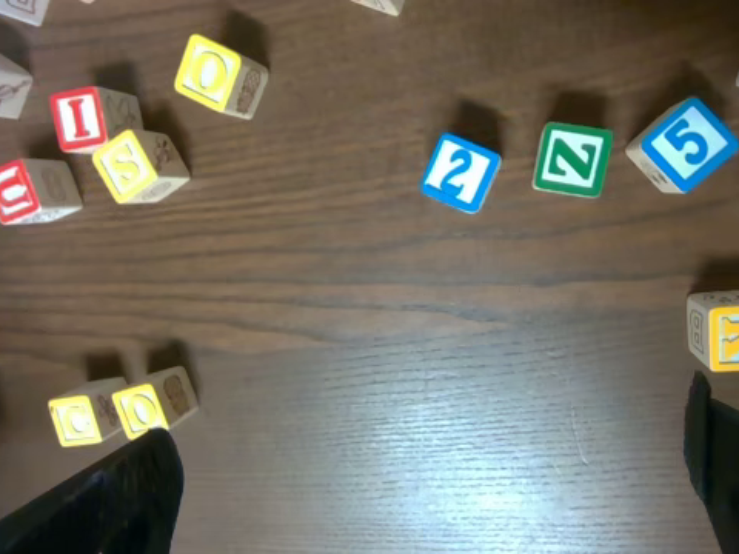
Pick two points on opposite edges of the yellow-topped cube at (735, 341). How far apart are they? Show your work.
Actual span ≈ 3.7 cm
Edges: (735, 291), (735, 371)
Span in the image = 371 - 291 = 80 px
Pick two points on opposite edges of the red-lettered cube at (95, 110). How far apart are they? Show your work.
Actual span ≈ 3.0 cm
Edges: (90, 87), (103, 144)
Span in the image = √((103 - 90)² + (144 - 87)²) = 58 px
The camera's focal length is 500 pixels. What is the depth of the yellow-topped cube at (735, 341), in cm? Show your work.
Depth = focal length × actual span / span in the image = 500 × 3.7 / 80 = 23.1 cm
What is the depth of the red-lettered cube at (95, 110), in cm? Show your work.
Depth = focal length × actual span / span in the image = 500 × 3.0 / 58 = 25.9 cm
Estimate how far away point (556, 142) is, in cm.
22.3
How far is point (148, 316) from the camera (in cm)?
31.0
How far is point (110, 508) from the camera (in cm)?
7.5
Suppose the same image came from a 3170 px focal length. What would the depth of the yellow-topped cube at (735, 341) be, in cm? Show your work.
Depth = focal length × actual span / span in the image = 3170 × 3.7 / 80 = 146.6 cm
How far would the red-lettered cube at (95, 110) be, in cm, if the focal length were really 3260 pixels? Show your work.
Depth = focal length × actual span / span in the image = 3260 × 3.0 / 58 = 168.6 cm
